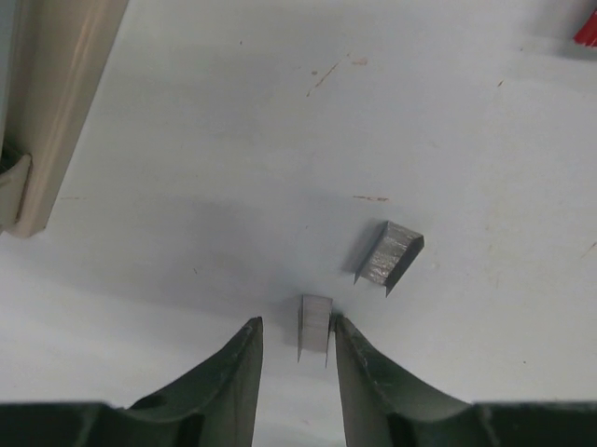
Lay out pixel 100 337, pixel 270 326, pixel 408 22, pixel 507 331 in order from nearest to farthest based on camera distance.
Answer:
pixel 408 22
pixel 507 331
pixel 270 326
pixel 100 337

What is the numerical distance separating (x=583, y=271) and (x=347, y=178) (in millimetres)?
82

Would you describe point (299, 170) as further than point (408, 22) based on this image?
Yes

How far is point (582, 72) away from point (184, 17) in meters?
0.097

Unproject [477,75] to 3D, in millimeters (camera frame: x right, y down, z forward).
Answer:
(42, -36, 87)

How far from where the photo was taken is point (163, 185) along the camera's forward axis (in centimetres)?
13.3

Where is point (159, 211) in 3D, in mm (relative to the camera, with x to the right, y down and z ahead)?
(-56, -6, 142)

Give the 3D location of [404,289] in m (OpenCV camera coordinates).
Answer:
(0.039, 0.024, 0.139)

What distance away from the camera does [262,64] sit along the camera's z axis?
97 millimetres

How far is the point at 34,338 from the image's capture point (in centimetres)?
24.8

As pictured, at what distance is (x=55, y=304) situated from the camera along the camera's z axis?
0.214 m

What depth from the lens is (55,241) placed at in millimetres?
172

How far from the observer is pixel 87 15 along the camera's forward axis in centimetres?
9.5

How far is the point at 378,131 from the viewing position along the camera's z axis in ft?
0.333

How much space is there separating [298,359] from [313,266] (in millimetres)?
73

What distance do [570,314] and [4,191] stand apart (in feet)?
0.657

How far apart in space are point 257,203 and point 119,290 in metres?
0.106

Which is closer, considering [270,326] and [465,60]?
[465,60]

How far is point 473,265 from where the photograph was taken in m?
0.124

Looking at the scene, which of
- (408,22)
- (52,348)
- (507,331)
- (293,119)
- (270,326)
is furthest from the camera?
(52,348)

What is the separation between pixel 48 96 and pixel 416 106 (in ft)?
0.350

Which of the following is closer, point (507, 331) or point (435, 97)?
point (435, 97)

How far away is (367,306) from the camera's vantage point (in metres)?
0.151
